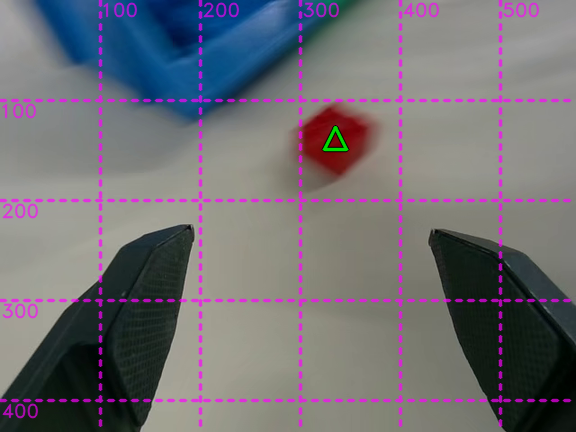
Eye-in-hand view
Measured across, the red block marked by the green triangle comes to 4 centimeters.
